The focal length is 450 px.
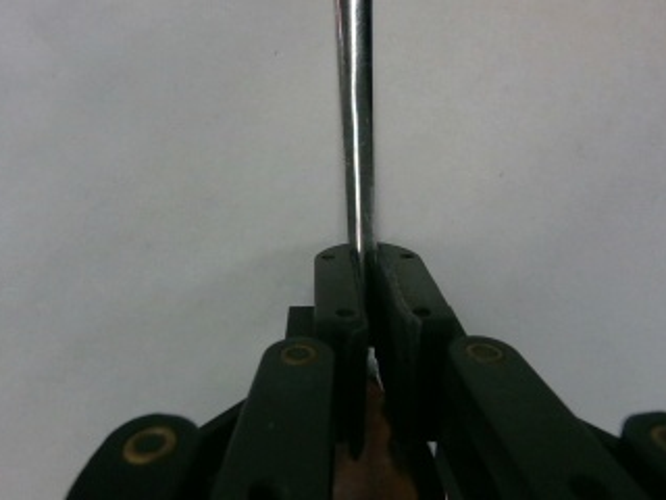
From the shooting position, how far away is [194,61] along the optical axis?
0.11 meters

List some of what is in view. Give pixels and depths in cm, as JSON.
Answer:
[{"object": "spoon", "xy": [354, 126], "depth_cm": 11.2}]

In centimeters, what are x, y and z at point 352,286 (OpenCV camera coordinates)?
(0.4, 0.7, 8.3)

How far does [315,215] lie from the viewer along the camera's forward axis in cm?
11.2

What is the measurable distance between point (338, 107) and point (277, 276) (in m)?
0.04

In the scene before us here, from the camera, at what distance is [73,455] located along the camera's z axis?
0.361 ft

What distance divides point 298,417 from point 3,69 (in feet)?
0.38

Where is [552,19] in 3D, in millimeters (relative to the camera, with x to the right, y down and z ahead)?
(55, -58, 113)

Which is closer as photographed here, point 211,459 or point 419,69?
point 211,459

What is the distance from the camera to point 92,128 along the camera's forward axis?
0.11m

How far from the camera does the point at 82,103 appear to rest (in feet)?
0.36

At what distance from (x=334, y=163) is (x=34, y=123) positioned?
0.244 ft

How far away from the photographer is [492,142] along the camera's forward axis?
113mm

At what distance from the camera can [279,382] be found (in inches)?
2.42

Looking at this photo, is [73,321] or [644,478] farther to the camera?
[73,321]

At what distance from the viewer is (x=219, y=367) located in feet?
0.36

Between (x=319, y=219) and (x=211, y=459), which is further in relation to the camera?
(x=319, y=219)

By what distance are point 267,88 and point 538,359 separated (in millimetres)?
95
